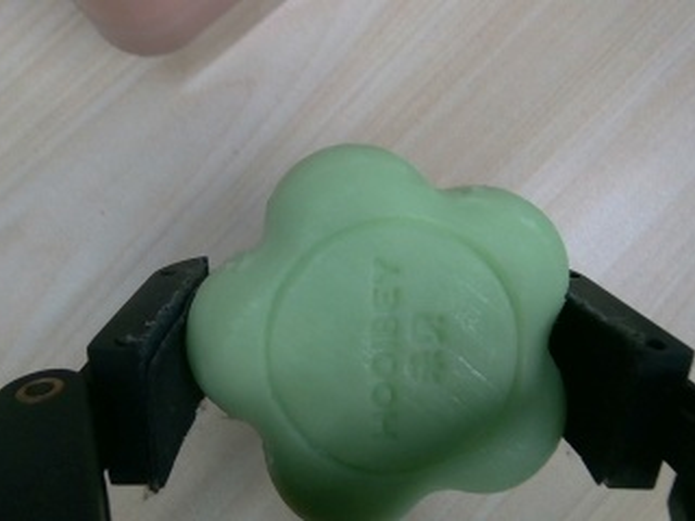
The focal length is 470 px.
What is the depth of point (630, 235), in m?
0.160
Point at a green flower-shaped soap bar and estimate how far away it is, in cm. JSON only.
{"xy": [370, 326], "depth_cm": 7.0}
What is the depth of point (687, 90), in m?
0.162
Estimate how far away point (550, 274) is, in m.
0.076
